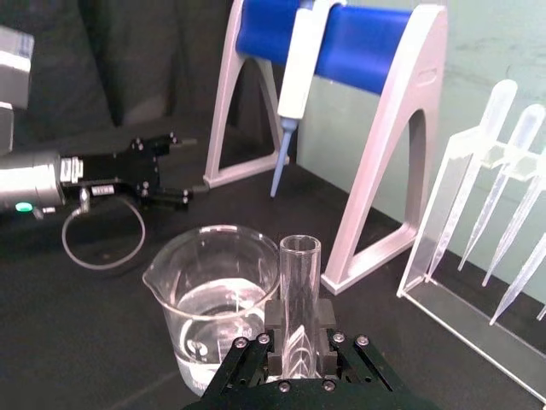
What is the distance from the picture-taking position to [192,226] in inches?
18.50

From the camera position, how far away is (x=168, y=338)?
0.323 metres

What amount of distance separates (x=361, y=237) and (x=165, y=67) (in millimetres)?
584

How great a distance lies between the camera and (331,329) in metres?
0.146

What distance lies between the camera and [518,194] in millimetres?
625

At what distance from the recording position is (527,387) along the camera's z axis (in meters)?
0.288

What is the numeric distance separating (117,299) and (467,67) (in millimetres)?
682

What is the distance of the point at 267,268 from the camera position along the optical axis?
274 mm

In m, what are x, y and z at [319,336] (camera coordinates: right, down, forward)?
(0.020, 0.056, 0.143)

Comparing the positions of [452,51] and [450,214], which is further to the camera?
[452,51]

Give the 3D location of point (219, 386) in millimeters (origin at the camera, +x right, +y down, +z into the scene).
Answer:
(-18, 62, 114)

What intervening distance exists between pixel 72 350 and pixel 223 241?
0.599ft

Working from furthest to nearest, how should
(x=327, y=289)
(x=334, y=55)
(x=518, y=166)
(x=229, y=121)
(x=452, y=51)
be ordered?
(x=229, y=121) → (x=452, y=51) → (x=327, y=289) → (x=334, y=55) → (x=518, y=166)

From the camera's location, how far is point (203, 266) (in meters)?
0.290

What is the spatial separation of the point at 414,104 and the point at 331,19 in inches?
4.85

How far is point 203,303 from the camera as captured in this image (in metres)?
0.291

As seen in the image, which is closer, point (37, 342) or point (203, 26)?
point (37, 342)
